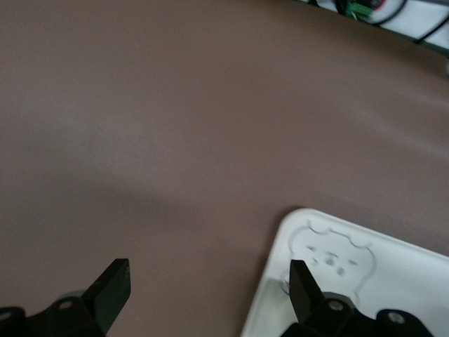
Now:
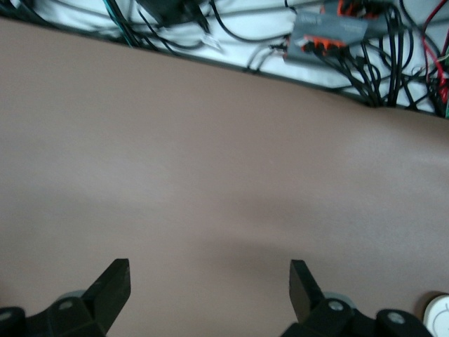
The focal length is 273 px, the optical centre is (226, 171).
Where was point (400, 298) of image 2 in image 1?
[258, 209]
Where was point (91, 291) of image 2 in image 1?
on the gripper
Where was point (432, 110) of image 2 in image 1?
[334, 8]
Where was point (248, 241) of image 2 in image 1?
[96, 126]
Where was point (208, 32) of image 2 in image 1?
out of view
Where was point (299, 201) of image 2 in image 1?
[160, 90]
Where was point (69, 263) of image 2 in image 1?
out of view
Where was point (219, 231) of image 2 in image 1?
[67, 111]
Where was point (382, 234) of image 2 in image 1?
[250, 136]
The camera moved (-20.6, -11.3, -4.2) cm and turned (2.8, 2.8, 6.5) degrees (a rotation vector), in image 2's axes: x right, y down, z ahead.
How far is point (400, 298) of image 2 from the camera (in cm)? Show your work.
Same point in image 1: (258, 209)
Lens distortion: small
With the camera's turn undone = (258, 209) rotated by (-2.8, -2.8, -6.5) degrees = (250, 219)
Parallax in x = 250 - 400 = -150 px
Pixels from centre = 250 - 226 = 24 px
Depth = (focal length × move right - pixels from centre × move ahead) / parallax = (273 × (-20.6) - 24 × (-4.2)) / (-150) = (-5623.8 - (-100.8)) / (-150) = -5523 / (-150) = 36.8 cm
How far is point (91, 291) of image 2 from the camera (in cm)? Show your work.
Same point in image 1: it moves with the camera, so can't triangulate
Estimated depth ≈ 11.8 cm
